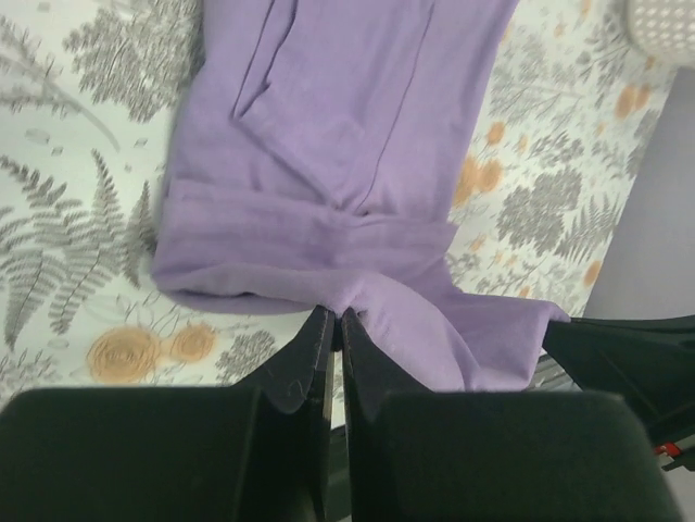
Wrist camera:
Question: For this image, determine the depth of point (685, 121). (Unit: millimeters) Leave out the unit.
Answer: 562

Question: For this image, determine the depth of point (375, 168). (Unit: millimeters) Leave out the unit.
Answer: 308

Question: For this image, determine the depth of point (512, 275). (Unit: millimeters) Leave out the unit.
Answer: 480

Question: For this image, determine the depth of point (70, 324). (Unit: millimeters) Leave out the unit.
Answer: 229

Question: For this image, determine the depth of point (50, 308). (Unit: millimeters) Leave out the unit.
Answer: 221

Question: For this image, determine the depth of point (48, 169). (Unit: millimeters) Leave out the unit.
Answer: 198

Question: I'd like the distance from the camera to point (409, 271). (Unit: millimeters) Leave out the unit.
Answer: 351

